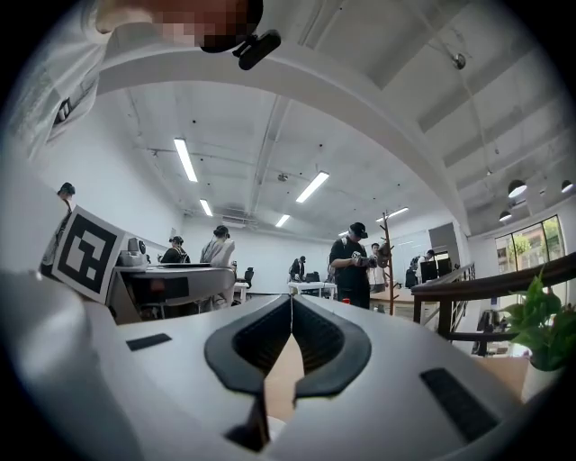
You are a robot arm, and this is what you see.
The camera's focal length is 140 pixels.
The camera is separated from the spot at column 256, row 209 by 513.6 cm.
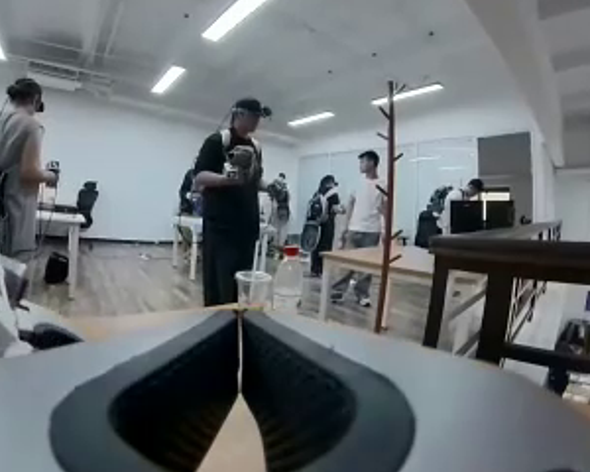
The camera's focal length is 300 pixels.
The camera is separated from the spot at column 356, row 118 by 617.3 cm.
